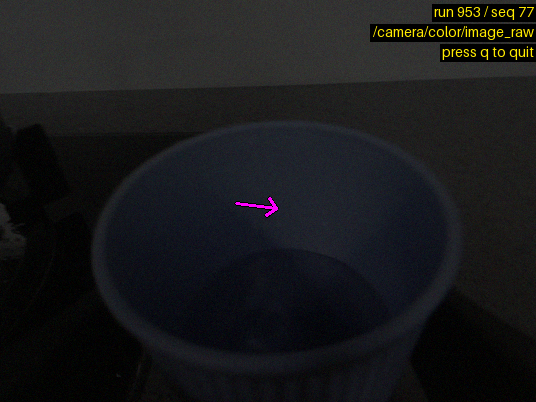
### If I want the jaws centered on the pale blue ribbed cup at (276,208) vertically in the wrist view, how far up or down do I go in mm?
Up: 19 millimetres

